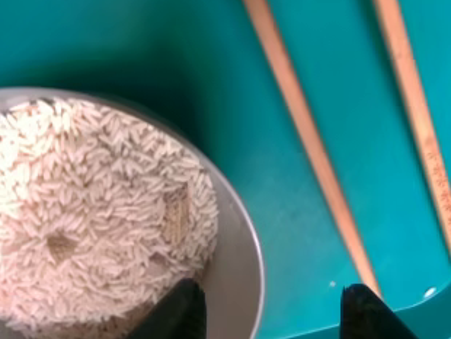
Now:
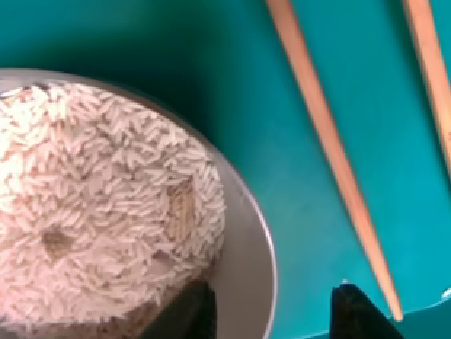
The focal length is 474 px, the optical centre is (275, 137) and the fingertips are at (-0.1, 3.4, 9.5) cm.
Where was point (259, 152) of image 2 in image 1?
[248, 159]
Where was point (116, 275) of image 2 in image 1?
[116, 276]
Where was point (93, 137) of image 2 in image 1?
[95, 147]
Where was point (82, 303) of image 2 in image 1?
[83, 303]
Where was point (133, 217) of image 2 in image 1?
[131, 222]
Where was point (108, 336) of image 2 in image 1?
[108, 334]
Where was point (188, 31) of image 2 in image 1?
[180, 47]
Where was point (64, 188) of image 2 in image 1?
[68, 195]
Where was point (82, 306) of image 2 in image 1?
[83, 305]
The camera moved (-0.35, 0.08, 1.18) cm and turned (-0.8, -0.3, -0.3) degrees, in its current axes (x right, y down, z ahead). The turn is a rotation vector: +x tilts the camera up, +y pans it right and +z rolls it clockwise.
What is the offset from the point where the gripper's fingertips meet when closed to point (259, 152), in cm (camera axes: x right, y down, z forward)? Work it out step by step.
Match in image 1: (248, 159)
Lens distortion: small
Without the rotation = (248, 159) rotated by (0.8, 0.3, 0.3) degrees = (250, 152)
Disparity in x = 250 − 259 = -9 px, too small to triangulate
Estimated depth ≈ 16.4 cm
Right of the camera = (x − centre x) × depth ÷ focal length = (259 − 275) × 16.4 ÷ 474 = -0.6 cm
Down from the camera = (y − centre y) × depth ÷ focal length = (152 − 137) × 16.4 ÷ 474 = 0.5 cm
From the fingertips = (right, down, depth) − fingertips = (-0.6, 0.5, 16.4) − (-0.1, 3.4, 9.5) = (-0.5, -2.9, 6.9) cm
Between the fingers? no
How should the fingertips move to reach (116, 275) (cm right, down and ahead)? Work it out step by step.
Match in image 1: (116, 276)
Lens distortion: small
Without the rotation = (116, 276) rotated by (0.8, 0.3, 0.3) degrees = (119, 268)
Disparity in y = 268 − 275 = -7 px, too small to triangulate
Estimated depth ≈ 15.6 cm
Right of the camera = (x − centre x) × depth ÷ focal length = (116 − 275) × 15.6 ÷ 474 = -5.2 cm
Down from the camera = (y − centre y) × depth ÷ focal length = (275 − 137) × 15.6 ÷ 474 = 4.5 cm
From the fingertips = (right, down, depth) − fingertips = (-5.2, 4.5, 15.6) − (-0.1, 3.4, 9.5) = (-5.1, 1.1, 6.1) cm
Between the fingers? no
